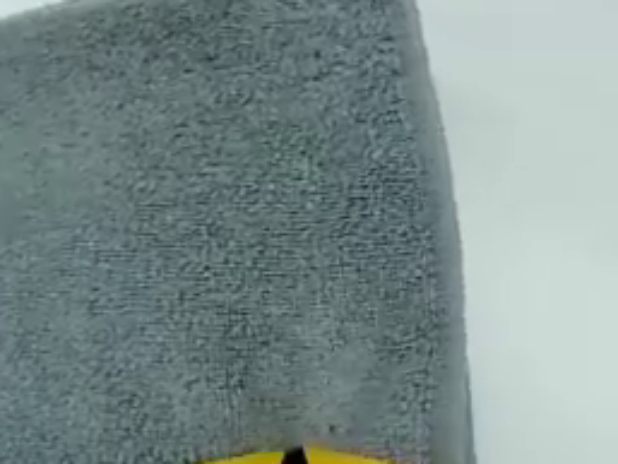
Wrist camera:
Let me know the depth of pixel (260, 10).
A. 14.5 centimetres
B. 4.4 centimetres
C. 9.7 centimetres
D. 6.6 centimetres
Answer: A.
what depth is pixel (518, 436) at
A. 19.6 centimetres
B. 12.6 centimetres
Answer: B.
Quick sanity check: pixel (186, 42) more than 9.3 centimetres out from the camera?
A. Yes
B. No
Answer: A.
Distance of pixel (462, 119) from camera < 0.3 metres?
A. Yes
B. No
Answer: A.
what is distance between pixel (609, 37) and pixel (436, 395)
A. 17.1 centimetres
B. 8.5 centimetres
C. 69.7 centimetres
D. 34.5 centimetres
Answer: A.
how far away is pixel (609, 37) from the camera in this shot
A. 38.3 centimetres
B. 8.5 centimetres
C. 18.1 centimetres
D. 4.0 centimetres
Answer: C.
